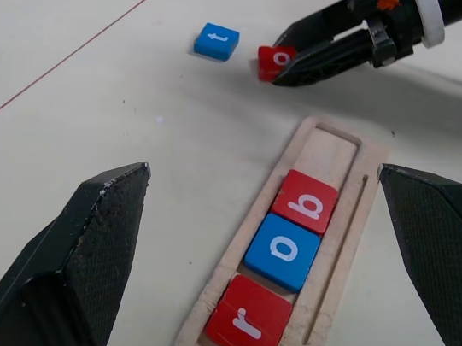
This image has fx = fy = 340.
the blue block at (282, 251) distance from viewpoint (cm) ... 17
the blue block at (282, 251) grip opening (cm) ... 3
